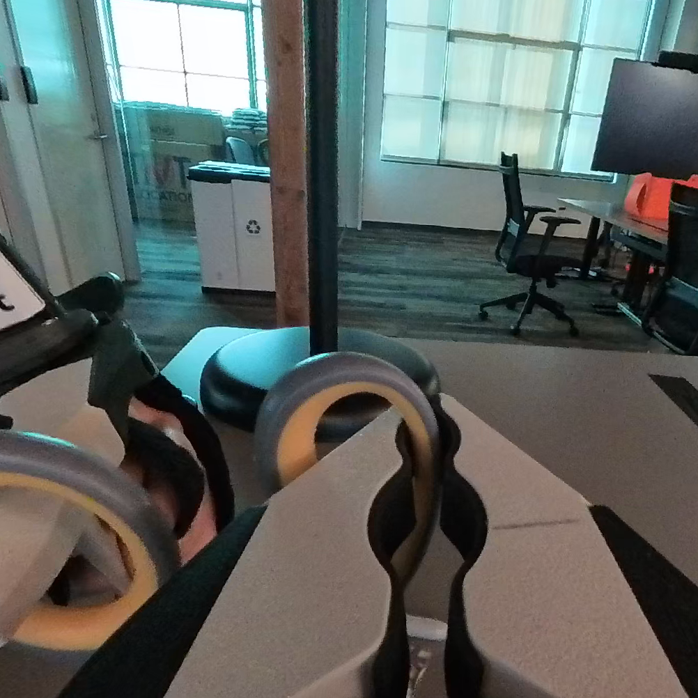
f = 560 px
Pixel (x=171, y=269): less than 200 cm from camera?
No.

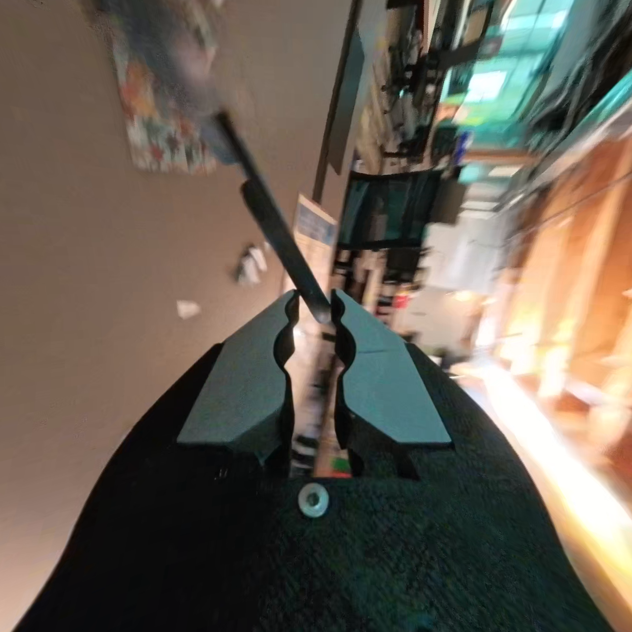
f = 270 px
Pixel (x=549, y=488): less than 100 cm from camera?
No.

